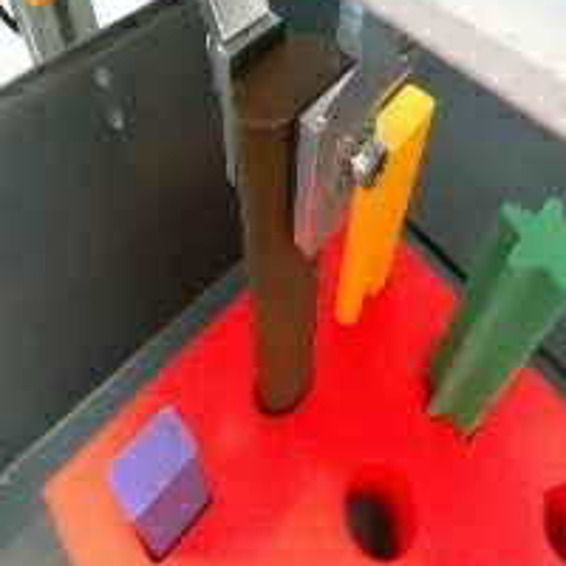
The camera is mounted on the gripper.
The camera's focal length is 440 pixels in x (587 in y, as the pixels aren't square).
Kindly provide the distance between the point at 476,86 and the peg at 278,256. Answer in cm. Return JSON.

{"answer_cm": 24.9}

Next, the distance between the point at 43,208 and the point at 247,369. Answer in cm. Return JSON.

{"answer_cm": 12.8}

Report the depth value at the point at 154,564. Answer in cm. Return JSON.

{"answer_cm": 20.2}

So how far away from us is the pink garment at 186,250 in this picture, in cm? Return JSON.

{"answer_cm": null}

